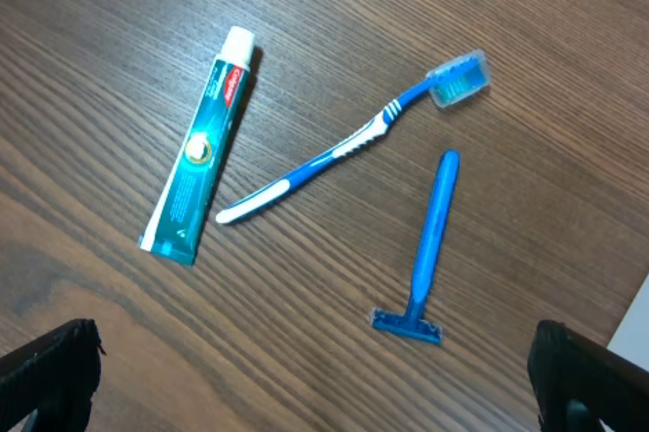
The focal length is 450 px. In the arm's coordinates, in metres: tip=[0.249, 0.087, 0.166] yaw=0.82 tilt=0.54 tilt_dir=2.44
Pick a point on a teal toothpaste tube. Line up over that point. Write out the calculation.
Teal toothpaste tube: at (170, 238)
Where the gripper would land: (323, 263)
Error right in the image: about -0.092 m
Error up in the image: about 0.014 m
Image right, in the arm's axes = (cos(yaw), sin(yaw)) = (cos(0.82), sin(0.82)) = (0.682, 0.731)
Image up, in the arm's axes = (-sin(yaw), cos(yaw)) = (-0.731, 0.682)
Move = error right * image right + error up * image up = -0.092 * (0.682, 0.731) + 0.014 * (-0.731, 0.682) = (-0.073, -0.058) m
Target = tip + move = (0.249, 0.087) + (-0.073, -0.058) = (0.176, 0.029) m
Distance to move = sqrt((-0.073)^2 + (-0.058)^2) = 0.093 m
Lined up already (within 0.02 m)? 0.093 >= 0.02, so no
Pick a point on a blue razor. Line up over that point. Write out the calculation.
Blue razor: at (404, 326)
Where the gripper would land: (323, 263)
Error right in the image: about 0.047 m
Error up in the image: about -0.034 m
Image right, in the arm's axes = (cos(yaw), sin(yaw)) = (cos(0.82), sin(0.82)) = (0.682, 0.731)
Image up, in the arm's axes = (-sin(yaw), cos(yaw)) = (-0.731, 0.682)
Move = error right * image right + error up * image up = 0.047 * (0.682, 0.731) + (-0.034) * (-0.731, 0.682) = (0.057, 0.011) m
Target = tip + move = (0.249, 0.087) + (0.057, 0.011) = (0.306, 0.098) m
Distance to move = sqrt(0.057^2 + 0.011^2) = 0.058 m
Lined up already (within 0.02 m)? 0.058 >= 0.02, so no
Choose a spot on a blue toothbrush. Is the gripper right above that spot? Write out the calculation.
Blue toothbrush: at (457, 79)
Where the gripper would land: (323, 263)
Error right in the image: about 0.079 m
Error up in the image: about 0.110 m
Image right, in the arm's axes = (cos(yaw), sin(yaw)) = (cos(0.82), sin(0.82)) = (0.682, 0.731)
Image up, in the arm's axes = (-sin(yaw), cos(yaw)) = (-0.731, 0.682)
Move = error right * image right + error up * image up = 0.079 * (0.682, 0.731) + 0.110 * (-0.731, 0.682) = (-0.027, 0.133) m
Target = tip + move = (0.249, 0.087) + (-0.027, 0.133) = (0.222, 0.220) m
Distance to move = sqrt((-0.027)^2 + 0.133^2) = 0.136 m
Lined up (within 0.02 m)? 0.136 >= 0.02, so no
